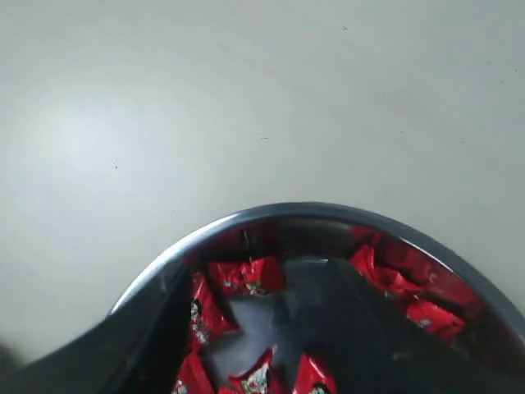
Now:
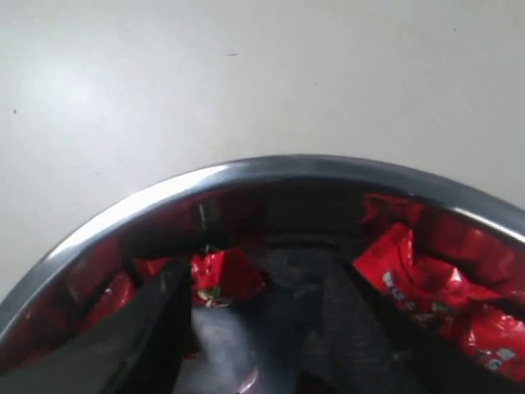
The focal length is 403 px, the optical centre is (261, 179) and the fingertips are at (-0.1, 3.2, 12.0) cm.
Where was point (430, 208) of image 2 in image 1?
[382, 235]
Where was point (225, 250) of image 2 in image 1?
[264, 258]
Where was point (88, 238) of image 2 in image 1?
[181, 249]
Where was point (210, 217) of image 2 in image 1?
[251, 239]
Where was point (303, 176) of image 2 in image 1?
[311, 214]
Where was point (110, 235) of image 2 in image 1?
[194, 247]
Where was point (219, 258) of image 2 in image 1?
[260, 263]
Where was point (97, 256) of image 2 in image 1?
[186, 259]
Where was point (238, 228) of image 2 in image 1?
[268, 247]
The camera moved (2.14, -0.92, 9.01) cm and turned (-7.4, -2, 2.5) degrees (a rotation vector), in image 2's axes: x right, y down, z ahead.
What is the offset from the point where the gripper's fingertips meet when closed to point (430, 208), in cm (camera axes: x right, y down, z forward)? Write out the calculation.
Same point in image 1: (382, 235)
Lens distortion: small
With the camera's turn undone = (382, 235) rotated by (7.4, 2, -2.5) degrees = (398, 177)
Parallax in x = 398 − 430 = -32 px
Pixels from centre = 398 − 261 = 137 px
Depth = (focal length × move right − pixels from centre × move ahead) ÷ parallax = (403 × 2.14 − 137 × 9.01) ÷ (-32) = (862.42 − 1234.37) ÷ (-32) = -371.95 ÷ (-32) = 11.6 cm
Right of the camera = (x − centre x) × depth ÷ focal length = (430 − 261) × 11.6 ÷ 403 = 4.9 cm
Down from the camera = (y − centre y) × depth ÷ focal length = (208 − 179) × 11.6 ÷ 403 = 0.8 cm
Offset = (right, down, depth) − fingertips = (4.9, 0.8, 11.6) − (-0.1, 3.2, 12.0) = (5.0, -2.4, -0.4) cm
Would closing now pinch that exact spot? no
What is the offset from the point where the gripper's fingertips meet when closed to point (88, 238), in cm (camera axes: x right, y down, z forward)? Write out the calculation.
Same point in image 1: (181, 249)
Lens distortion: small
With the camera's turn undone = (181, 249) rotated by (7.4, 2, -2.5) degrees = (199, 199)
Parallax in x = 199 − 88 = 111 px
Pixels from centre = 199 − 261 = -62 px
Depth = (focal length × move right − pixels from centre × move ahead) ÷ parallax = (403 × 2.14 − (-62) × 9.01) ÷ 111 = (862.42 − (-558.62)) ÷ 111 = 1421.04 ÷ 111 = 12.8 cm
Right of the camera = (x − centre x) × depth ÷ focal length = (88 − 261) × 12.8 ÷ 403 = -5.5 cm
Down from the camera = (y − centre y) × depth ÷ focal length = (238 − 179) × 12.8 ÷ 403 = 1.9 cm
Offset = (right, down, depth) − fingertips = (-5.5, 1.9, 12.8) − (-0.1, 3.2, 12.0) = (-5.4, -1.3, 0.8) cm
Would closing now pinch that exact spot? no
